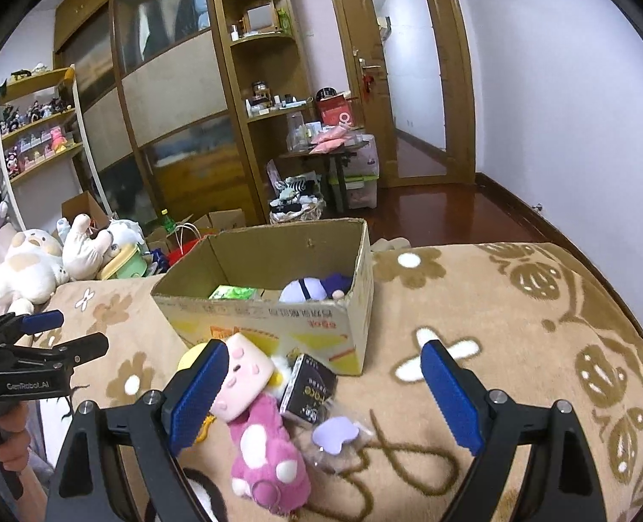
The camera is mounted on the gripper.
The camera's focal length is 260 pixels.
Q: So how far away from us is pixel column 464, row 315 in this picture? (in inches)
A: Its depth is about 11 inches.
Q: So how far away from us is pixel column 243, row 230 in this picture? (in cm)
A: About 36 centimetres.
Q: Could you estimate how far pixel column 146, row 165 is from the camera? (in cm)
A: Roughly 127 centimetres from the viewpoint.
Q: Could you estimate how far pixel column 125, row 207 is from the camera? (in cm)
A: 152 centimetres from the camera.
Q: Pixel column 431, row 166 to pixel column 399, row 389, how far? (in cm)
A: They're about 197 centimetres apart.
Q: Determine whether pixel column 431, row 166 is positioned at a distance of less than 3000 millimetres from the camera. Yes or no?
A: Yes
